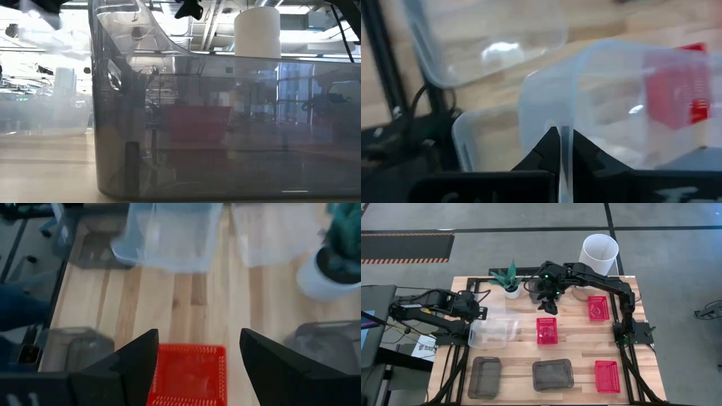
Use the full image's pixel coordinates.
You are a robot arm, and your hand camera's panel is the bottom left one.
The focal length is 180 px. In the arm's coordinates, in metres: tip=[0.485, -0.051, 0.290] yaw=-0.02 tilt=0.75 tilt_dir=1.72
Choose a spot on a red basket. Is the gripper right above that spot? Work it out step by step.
Red basket: pixel (189, 373)
Spot straight below the gripper: (209, 365)
Offset right in the image ≈ -0.045 m
Offset up in the image ≈ -0.014 m
Image right, in the arm's axes = (cos(yaw), sin(yaw)) = (cos(-0.02), sin(-0.02)) = (1.000, -0.020)
Image up, in the arm's axes = (-sin(yaw), cos(yaw)) = (0.020, 1.000)
Move = offset right * image right + offset up * image up = -0.045 * (1.000, -0.020) + (-0.014) * (0.020, 1.000) = (-0.045, -0.013) m
Goal = tip + move = (0.485, -0.051) + (-0.045, -0.013) = (0.440, -0.064) m
Length of the move = sqrt((-0.045)^2 + (-0.013)^2) = 0.047 m
Lined up (within 0.02 m)? 0.047 >= 0.02, so no
